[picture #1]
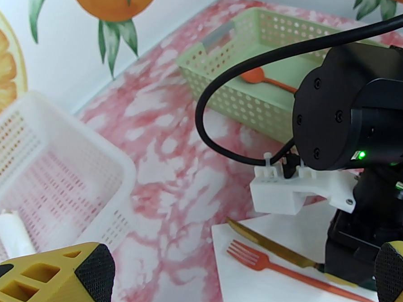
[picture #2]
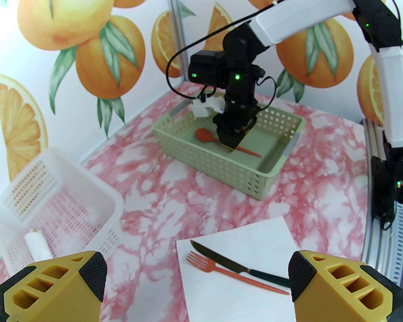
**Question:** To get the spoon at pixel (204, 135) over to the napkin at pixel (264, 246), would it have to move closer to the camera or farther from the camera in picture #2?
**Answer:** closer

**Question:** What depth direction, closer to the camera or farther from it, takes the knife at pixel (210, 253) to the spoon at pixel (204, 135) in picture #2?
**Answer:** farther

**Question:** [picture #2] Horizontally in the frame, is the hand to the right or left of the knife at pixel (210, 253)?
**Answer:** left

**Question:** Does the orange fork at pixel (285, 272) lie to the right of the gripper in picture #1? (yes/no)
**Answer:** Yes.

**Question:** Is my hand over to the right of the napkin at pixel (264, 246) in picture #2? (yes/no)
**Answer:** No.

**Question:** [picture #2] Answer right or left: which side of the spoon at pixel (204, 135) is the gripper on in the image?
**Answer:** left

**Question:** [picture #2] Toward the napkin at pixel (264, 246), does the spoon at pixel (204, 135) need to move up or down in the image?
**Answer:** down

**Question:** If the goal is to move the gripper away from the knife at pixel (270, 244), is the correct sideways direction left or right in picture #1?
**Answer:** left

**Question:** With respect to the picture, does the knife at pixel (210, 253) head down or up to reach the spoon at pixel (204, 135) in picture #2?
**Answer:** up

